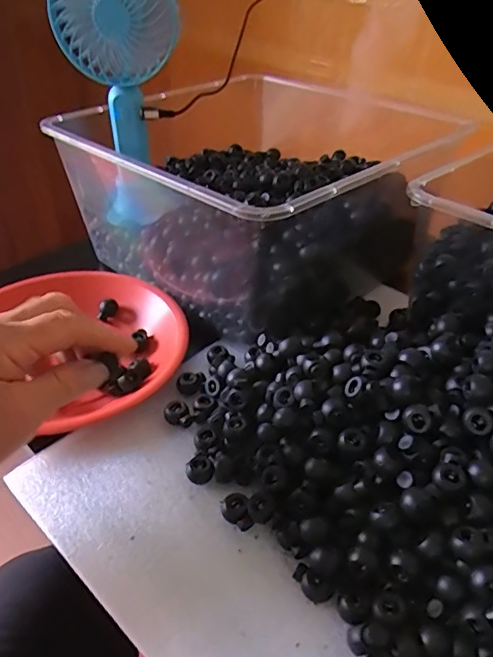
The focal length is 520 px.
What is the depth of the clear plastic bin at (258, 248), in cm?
52.3
